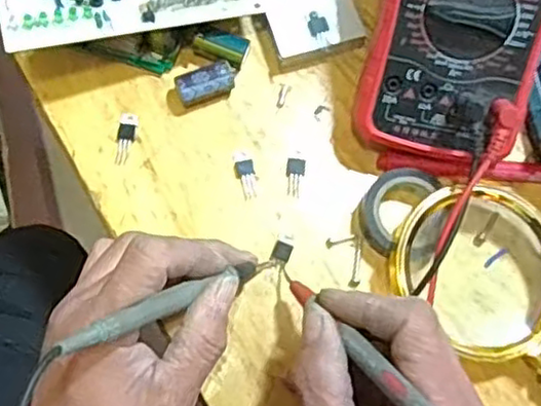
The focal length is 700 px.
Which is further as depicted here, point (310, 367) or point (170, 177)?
point (170, 177)

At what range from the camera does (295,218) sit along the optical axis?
0.400 meters

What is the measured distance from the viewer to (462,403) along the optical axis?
0.305 m

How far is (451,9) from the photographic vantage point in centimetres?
35.7

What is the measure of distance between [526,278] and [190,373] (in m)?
0.194

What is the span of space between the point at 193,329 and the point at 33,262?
8.93 inches

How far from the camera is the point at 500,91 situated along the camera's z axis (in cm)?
37.0

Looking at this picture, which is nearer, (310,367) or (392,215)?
(310,367)

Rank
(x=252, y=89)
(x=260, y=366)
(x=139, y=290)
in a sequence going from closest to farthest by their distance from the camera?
(x=139, y=290), (x=260, y=366), (x=252, y=89)

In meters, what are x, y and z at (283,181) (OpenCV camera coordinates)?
(0.007, -0.013, 0.403)

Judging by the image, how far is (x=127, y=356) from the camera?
0.313 metres

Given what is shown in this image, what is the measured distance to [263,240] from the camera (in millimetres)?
394

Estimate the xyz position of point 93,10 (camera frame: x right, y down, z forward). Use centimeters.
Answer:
(-9.7, -10.6, 37.5)

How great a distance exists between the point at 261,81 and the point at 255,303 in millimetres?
131

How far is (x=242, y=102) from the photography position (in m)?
0.414

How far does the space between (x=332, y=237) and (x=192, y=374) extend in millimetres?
118

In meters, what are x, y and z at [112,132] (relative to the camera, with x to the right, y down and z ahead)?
(-0.092, -0.041, 0.403)

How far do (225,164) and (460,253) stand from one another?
14.0 cm

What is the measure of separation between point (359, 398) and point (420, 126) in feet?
0.481

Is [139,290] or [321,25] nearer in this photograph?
[139,290]

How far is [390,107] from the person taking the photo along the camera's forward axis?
1.243 feet

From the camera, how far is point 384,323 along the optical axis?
320mm

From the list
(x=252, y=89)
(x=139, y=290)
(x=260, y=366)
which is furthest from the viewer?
(x=252, y=89)
